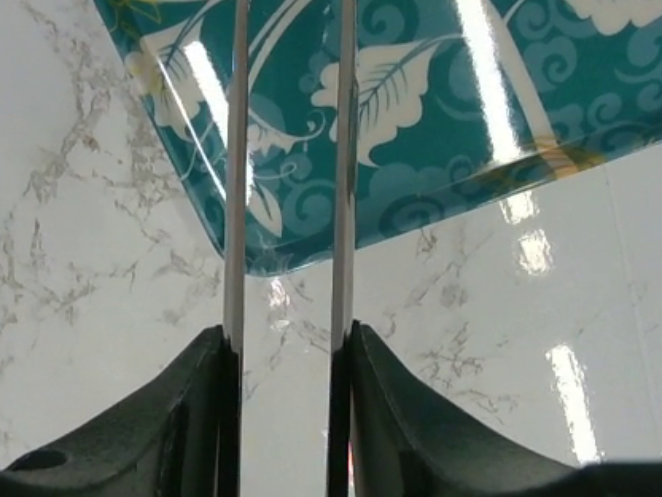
Could you estimate how far the spot at x=81, y=34 is from the camera? Reply in plain English.
242 mm.
nearer the camera? the spot at x=613, y=335 or the spot at x=447, y=168
Reply in plain English.
the spot at x=447, y=168
distance from camera to the spot at x=284, y=207? Reply in plain English.
Around 272 mm.
Give me the direct distance from the spot at x=471, y=110 to the spot at x=81, y=34. Reply in plain English.
It's about 160 mm.
